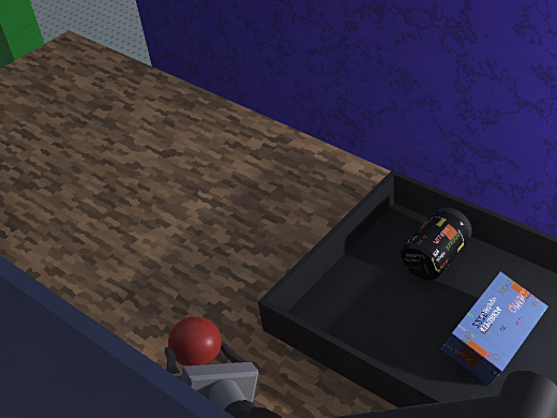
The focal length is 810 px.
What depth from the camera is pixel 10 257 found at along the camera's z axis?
62.59 inches

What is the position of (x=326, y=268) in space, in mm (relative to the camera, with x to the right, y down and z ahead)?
(86, 107, 1466)

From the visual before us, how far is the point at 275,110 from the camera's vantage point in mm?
2229

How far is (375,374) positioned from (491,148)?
741 mm

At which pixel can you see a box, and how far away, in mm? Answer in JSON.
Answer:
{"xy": [494, 328], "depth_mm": 1251}

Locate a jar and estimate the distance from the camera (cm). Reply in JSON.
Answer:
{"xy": [436, 243], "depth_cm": 138.8}

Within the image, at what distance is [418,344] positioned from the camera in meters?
1.329

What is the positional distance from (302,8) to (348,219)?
2.225 ft

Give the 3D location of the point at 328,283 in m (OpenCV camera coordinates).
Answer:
(0.089, 0.133, 1.450)

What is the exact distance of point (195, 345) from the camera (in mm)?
1195

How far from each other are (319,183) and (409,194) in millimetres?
203

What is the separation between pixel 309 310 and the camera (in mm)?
1409

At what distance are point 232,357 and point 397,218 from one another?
0.499 metres

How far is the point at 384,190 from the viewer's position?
5.029 feet

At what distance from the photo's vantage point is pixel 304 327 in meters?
1.289

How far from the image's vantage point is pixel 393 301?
140.3cm
